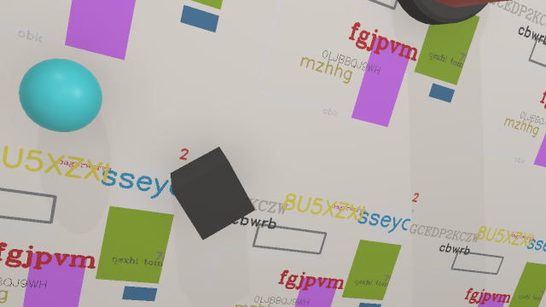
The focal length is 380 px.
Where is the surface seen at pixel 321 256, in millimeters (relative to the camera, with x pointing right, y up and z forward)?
(42, -89, 330)

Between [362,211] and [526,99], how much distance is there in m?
0.186

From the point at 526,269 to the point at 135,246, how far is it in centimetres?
39.7

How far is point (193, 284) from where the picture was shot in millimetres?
302

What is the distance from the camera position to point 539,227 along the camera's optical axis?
39.7cm

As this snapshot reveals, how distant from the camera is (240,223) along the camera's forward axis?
11.83 inches

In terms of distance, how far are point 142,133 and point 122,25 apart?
0.233 ft

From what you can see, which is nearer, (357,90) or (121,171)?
(121,171)

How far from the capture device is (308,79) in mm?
287

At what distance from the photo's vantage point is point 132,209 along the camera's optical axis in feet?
0.900

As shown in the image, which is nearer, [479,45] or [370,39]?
[370,39]

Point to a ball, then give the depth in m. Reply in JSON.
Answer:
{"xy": [60, 95], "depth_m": 0.206}

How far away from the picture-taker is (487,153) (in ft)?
1.160

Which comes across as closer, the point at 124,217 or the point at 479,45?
the point at 124,217

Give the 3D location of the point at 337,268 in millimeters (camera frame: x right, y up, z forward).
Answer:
(57, -101, 338)

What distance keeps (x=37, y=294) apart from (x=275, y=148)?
0.199m

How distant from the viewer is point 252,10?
0.264 m

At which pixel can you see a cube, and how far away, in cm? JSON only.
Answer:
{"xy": [211, 193], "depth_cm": 24.6}

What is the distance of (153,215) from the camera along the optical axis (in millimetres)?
280
